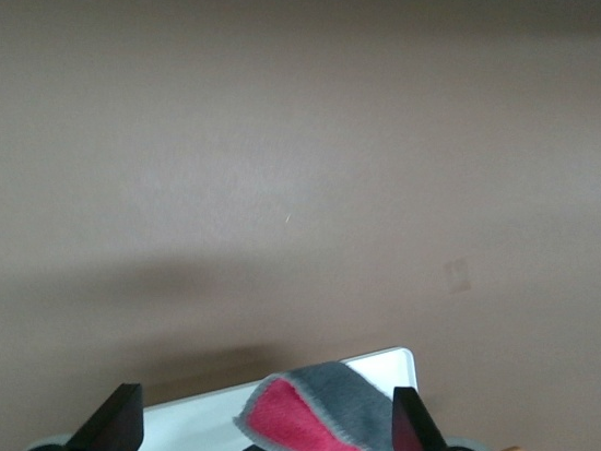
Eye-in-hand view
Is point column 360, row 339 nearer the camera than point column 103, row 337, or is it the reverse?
It's point column 103, row 337.

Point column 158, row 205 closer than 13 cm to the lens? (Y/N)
N

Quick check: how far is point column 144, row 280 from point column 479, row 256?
Looks like 28.5 cm.

